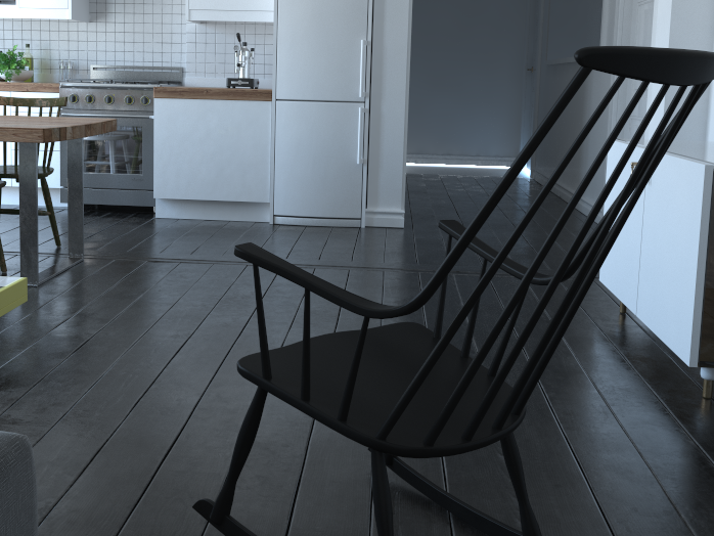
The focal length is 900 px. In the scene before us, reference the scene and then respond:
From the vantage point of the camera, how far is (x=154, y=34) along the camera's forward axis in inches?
256

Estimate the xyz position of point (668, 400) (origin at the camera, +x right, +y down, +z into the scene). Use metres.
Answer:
(0.95, 0.40, 2.85)

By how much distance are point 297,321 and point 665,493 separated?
66.7 inches

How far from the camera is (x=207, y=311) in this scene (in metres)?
3.68

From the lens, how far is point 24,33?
6.54m

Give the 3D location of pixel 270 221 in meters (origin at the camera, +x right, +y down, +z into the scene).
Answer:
(-0.57, -0.31, 5.90)

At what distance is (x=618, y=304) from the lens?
13.3ft

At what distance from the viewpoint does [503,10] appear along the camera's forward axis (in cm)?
1025

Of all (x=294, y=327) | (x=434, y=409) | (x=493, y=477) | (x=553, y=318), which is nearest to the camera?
(x=553, y=318)

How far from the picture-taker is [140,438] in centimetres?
239

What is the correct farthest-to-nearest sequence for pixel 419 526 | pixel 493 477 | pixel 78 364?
pixel 78 364, pixel 493 477, pixel 419 526

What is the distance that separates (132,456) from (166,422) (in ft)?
0.77

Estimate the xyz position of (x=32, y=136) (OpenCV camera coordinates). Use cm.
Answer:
(-137, -55, 370)

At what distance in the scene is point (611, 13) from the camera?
619 centimetres

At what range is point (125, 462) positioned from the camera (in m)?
2.24

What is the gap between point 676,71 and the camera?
4.18ft

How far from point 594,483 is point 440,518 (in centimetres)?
45

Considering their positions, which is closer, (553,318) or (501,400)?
(553,318)

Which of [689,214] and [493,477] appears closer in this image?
[493,477]

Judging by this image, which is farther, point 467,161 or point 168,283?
point 467,161

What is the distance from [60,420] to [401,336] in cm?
105

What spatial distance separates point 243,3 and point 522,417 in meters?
4.78

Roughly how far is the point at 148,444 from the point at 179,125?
377cm
